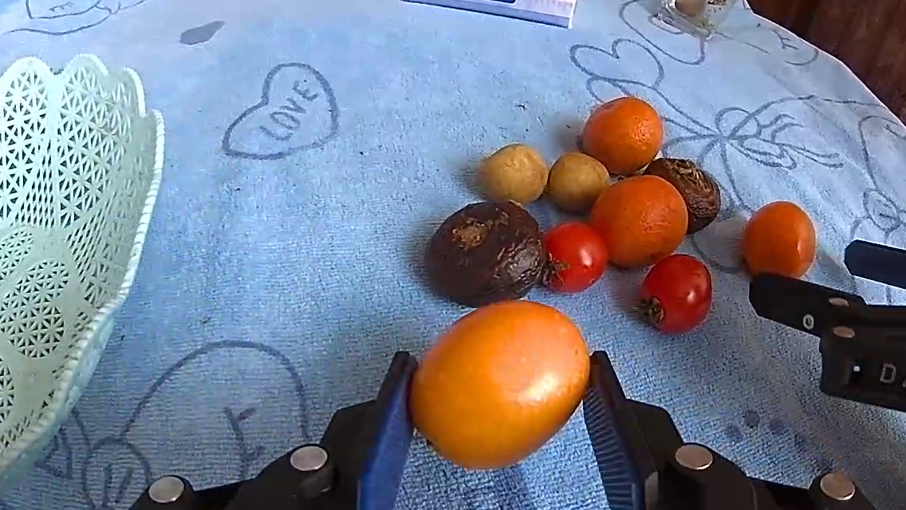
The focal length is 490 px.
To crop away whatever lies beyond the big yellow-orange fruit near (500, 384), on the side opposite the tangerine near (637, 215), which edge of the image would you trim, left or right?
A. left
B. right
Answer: A.
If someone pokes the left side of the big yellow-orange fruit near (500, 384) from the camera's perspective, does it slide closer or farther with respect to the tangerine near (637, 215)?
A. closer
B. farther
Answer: A.
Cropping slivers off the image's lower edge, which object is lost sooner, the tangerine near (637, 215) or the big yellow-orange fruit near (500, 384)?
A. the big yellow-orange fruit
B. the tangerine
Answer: A.
